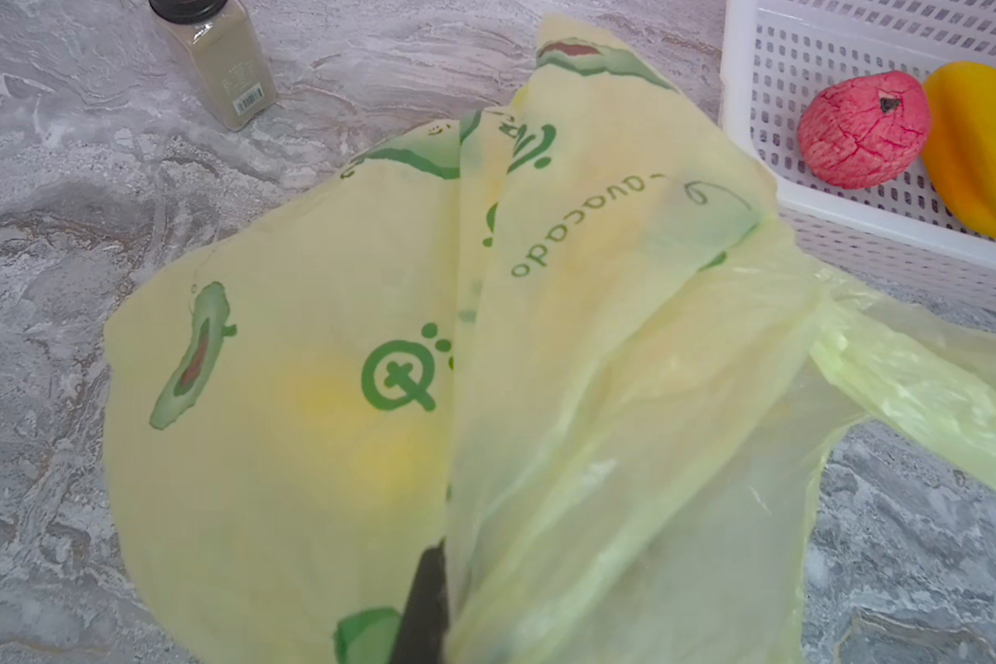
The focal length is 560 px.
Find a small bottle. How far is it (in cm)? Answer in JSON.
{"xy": [203, 15], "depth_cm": 30.4}
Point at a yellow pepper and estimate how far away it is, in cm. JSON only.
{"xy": [986, 160], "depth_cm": 36.0}
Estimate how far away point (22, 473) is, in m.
0.307
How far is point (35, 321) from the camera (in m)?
0.336
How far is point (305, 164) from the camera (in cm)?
38.3
